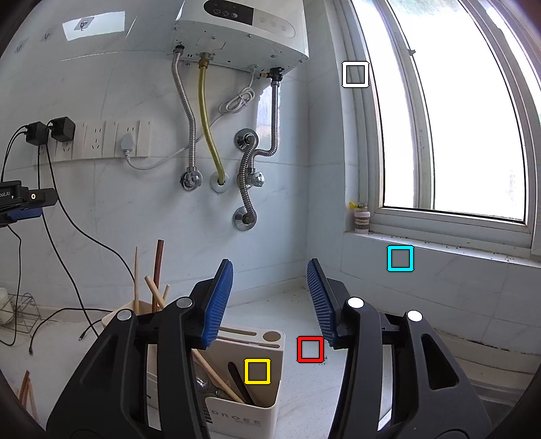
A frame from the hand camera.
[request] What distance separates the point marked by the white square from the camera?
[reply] Depth: 50.7 cm.
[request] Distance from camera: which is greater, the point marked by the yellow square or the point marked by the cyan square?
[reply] The point marked by the cyan square, I'd say.
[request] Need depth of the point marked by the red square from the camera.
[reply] Roughly 35.6 cm.
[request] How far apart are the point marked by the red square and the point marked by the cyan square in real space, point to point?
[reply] Roughly 27.7 cm in a straight line.
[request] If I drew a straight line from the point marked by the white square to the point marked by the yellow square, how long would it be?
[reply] Just about 74.7 cm.
